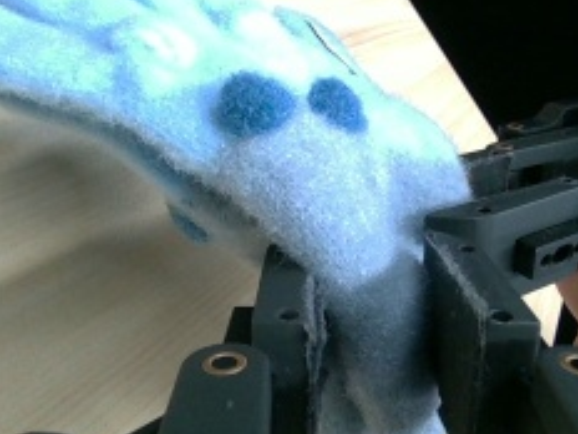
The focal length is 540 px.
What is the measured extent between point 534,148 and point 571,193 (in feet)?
0.129

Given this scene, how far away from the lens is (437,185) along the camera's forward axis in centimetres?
10.8

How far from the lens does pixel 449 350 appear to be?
0.082m

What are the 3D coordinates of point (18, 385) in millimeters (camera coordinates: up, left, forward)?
(-38, 60, 123)

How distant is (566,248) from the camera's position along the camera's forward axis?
11.7cm

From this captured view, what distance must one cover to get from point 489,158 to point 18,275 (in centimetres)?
12.5

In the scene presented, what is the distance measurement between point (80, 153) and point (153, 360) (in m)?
0.063

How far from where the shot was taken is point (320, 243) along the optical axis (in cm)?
8.9

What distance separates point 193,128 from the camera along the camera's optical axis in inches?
3.46

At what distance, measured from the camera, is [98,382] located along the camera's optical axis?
134mm

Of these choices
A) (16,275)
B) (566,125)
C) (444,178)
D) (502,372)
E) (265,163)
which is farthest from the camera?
(566,125)

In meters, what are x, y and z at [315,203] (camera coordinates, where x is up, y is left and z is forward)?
(0.002, -0.004, 0.089)

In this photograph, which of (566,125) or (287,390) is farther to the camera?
(566,125)

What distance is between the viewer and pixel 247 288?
18.0 centimetres

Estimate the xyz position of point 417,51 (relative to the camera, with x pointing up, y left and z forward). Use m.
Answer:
(0.116, -0.091, 0.379)

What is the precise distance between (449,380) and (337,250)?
0.027 metres

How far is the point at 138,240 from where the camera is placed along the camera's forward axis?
0.528ft

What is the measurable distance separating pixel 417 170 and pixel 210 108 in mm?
42

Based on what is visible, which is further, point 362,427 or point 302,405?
point 362,427

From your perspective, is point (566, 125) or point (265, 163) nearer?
point (265, 163)

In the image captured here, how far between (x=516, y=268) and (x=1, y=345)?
115mm

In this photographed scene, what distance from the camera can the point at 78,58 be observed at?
86 millimetres

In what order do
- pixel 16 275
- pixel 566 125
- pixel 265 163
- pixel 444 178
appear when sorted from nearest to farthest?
pixel 265 163, pixel 444 178, pixel 16 275, pixel 566 125
